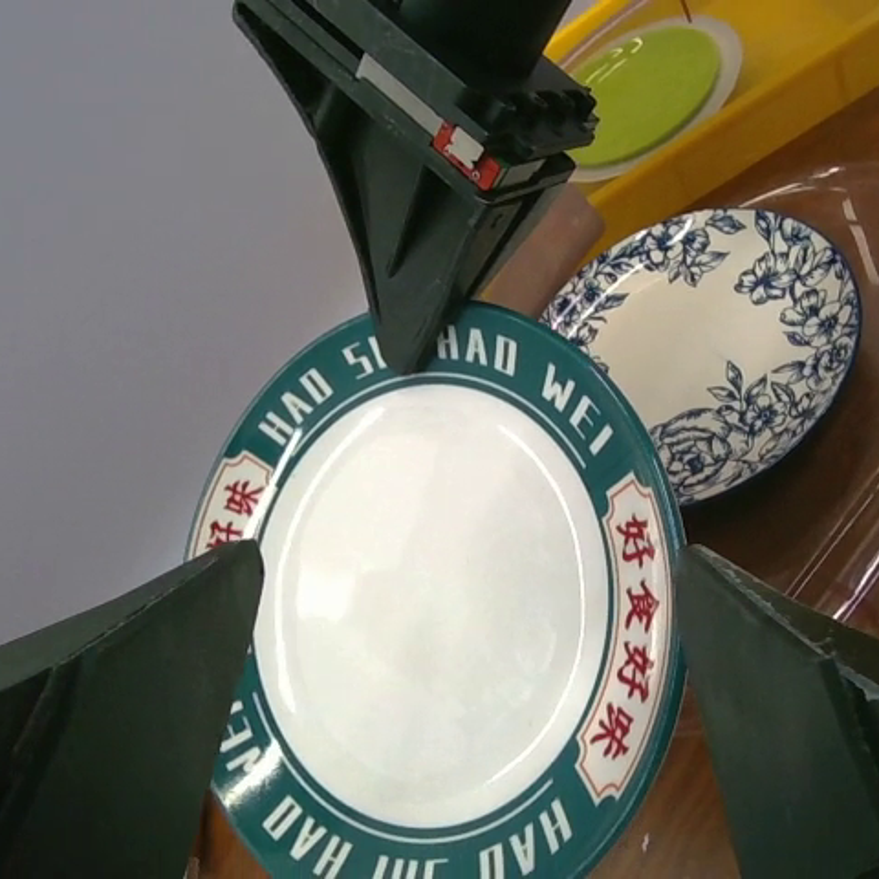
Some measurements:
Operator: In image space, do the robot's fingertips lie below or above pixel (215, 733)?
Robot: above
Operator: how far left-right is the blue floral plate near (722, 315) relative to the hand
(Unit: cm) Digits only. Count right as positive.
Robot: +14.4
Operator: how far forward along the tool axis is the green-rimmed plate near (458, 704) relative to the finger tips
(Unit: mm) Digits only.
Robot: 9
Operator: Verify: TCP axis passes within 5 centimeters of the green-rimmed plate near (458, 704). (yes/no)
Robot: no
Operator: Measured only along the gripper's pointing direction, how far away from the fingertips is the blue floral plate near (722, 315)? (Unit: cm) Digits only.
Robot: 27.0
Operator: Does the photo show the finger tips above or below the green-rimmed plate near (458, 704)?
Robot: above
